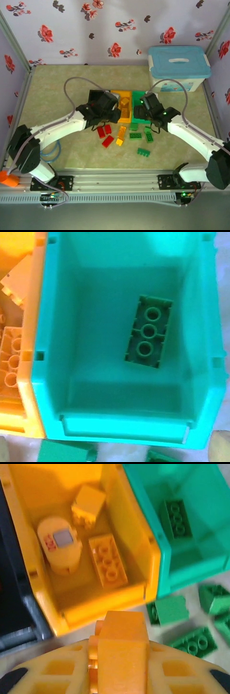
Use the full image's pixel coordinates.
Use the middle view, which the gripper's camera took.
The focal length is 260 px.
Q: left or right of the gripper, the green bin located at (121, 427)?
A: Right.
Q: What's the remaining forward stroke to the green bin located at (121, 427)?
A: 7.9 cm.
